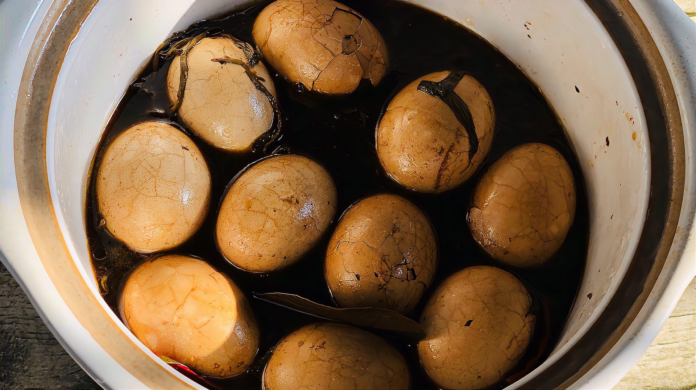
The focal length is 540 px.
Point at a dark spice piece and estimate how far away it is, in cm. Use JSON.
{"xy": [349, 315], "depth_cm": 20.3}
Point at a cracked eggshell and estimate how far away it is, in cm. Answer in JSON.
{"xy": [191, 315], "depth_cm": 20.0}
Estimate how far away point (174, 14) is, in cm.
24.1
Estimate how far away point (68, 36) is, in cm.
20.0
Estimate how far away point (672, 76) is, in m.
0.184
